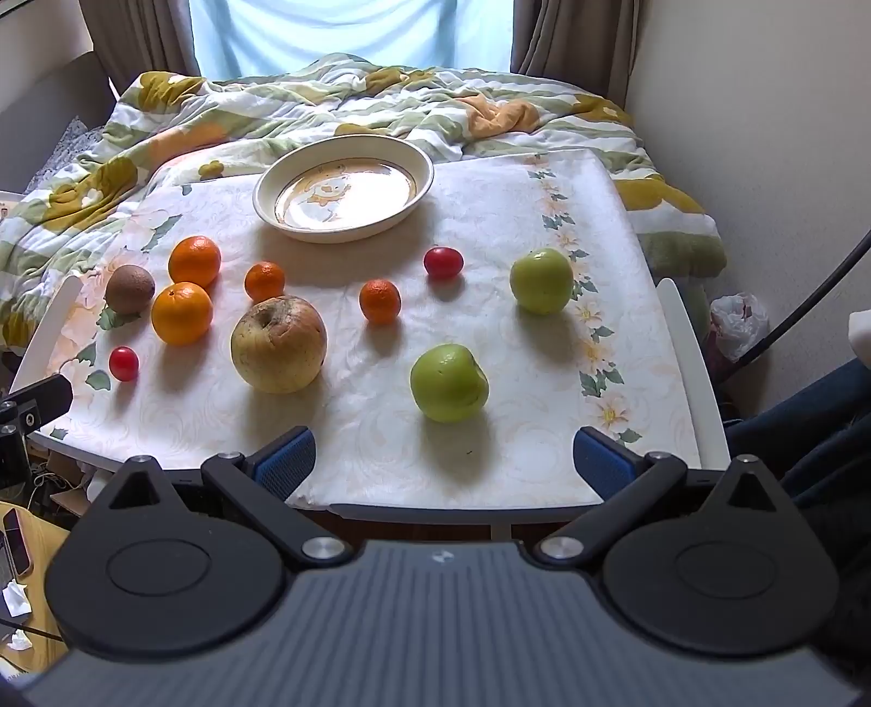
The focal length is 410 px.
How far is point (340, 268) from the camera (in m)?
0.362
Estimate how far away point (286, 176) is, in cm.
43.1
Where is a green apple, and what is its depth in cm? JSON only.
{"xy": [449, 382], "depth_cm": 24.7}
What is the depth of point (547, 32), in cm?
108.4
